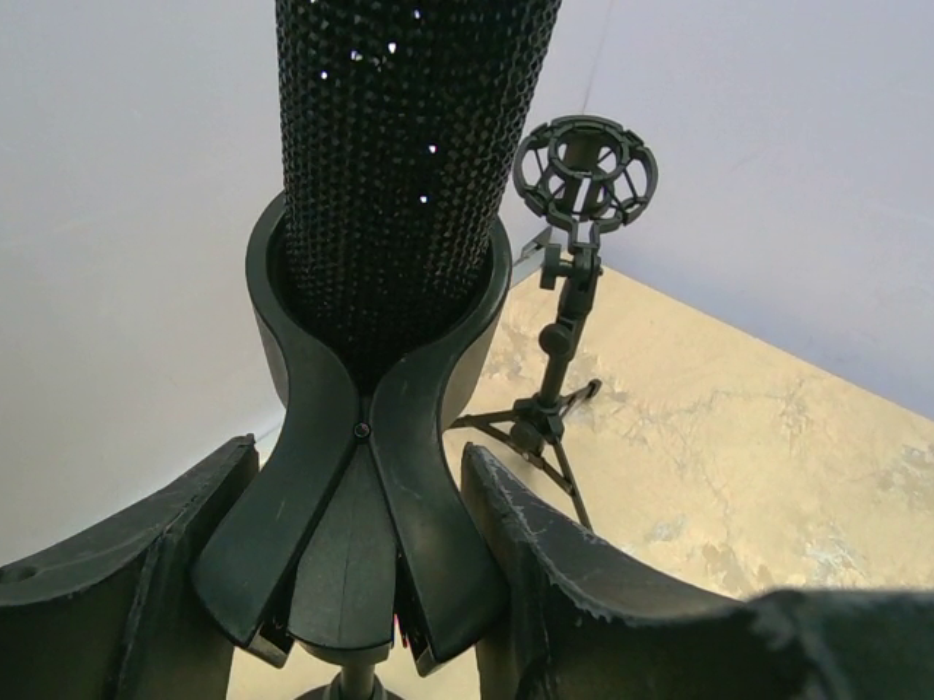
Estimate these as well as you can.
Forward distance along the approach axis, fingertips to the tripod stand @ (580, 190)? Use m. 0.277
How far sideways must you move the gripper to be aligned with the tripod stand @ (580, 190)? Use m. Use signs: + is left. -0.132
